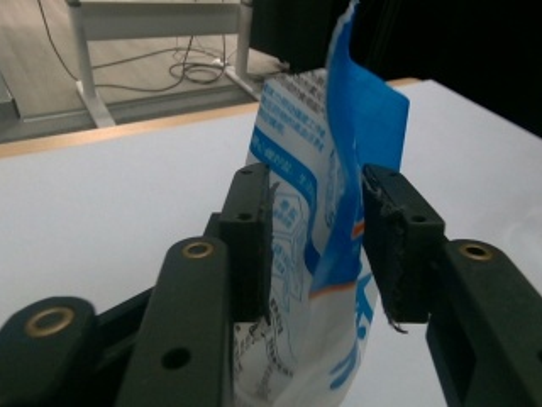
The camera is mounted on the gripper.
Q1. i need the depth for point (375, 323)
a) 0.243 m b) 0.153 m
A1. a

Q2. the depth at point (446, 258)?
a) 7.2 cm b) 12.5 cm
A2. a

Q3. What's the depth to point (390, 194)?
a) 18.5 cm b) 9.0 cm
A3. b

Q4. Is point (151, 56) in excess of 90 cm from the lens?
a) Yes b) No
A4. a

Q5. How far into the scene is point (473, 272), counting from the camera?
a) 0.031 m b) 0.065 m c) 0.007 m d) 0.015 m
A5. b

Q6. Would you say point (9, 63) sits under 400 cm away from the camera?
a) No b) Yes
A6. b

